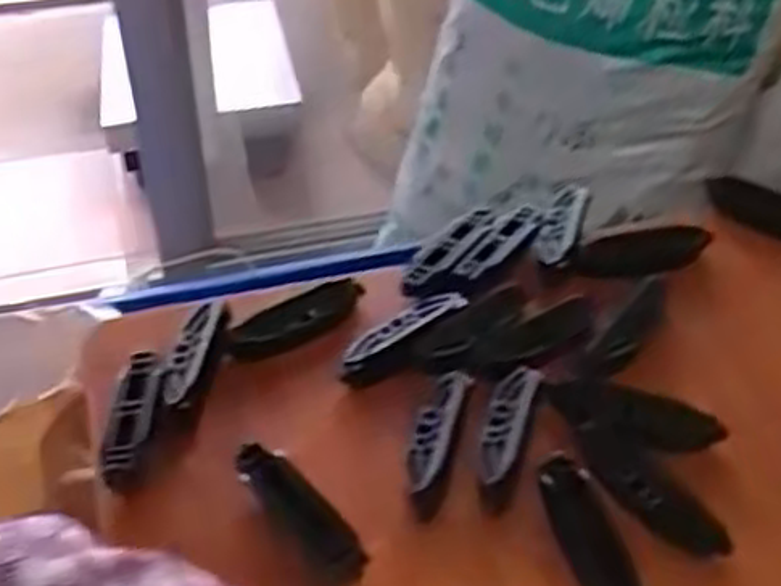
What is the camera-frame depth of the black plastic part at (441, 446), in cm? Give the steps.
Edges: (458, 371), (418, 520)
Physical size across the line of sight ≈ 7.0 cm
Apparent size = sqrt((458 - 418)^2 + (520 - 371)^2) = 154 px
Focal length ≈ 1060 px
Depth = focal length * physical size / apparent size = 1060 * 7.0 / 154 = 48.2 cm
